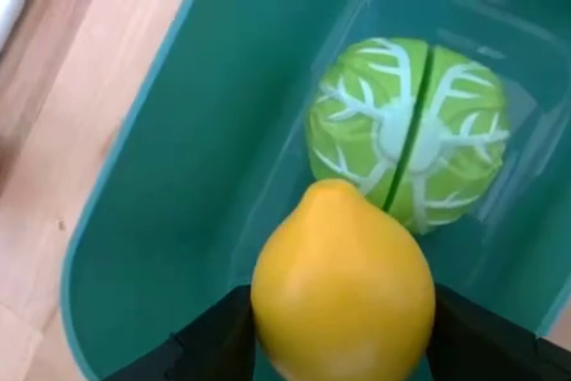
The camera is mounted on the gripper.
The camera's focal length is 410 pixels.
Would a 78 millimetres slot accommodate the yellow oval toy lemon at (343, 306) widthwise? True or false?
True.
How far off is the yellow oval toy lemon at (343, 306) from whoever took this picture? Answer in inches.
3.2
